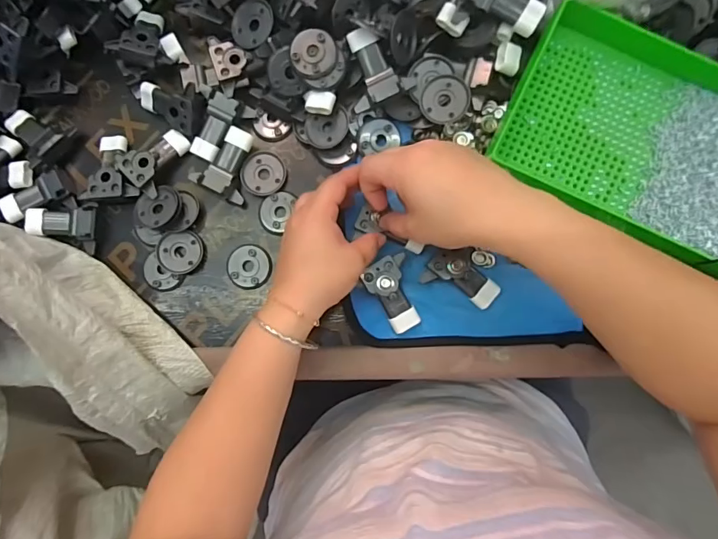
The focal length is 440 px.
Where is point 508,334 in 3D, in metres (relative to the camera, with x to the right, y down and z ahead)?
(0.130, 0.057, 0.403)

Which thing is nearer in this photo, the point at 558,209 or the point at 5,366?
the point at 558,209

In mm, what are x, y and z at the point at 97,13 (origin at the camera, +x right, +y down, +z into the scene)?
(-242, -237, 382)

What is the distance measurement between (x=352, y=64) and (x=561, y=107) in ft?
0.614

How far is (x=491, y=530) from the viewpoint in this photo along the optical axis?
0.895ft

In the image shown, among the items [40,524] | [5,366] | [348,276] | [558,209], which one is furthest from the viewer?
[40,524]

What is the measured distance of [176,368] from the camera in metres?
0.389

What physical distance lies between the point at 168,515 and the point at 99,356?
144 mm

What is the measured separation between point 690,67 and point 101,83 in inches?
21.37

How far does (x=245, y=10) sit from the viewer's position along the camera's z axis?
0.396m

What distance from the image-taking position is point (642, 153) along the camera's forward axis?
403mm

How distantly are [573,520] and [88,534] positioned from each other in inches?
24.13

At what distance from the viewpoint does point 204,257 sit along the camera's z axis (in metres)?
0.411

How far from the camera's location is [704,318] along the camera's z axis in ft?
0.908

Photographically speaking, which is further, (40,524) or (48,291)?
(40,524)

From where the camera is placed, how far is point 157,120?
421 millimetres

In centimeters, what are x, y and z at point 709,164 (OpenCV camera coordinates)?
(29.3, -8.9, 40.3)

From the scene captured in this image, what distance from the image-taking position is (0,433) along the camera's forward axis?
45.0 cm

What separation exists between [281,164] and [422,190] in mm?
167

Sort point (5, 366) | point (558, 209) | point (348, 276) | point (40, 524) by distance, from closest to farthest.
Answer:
point (558, 209), point (348, 276), point (5, 366), point (40, 524)

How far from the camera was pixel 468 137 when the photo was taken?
414 millimetres

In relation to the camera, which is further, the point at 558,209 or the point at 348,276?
the point at 348,276

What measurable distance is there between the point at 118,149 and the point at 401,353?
334mm
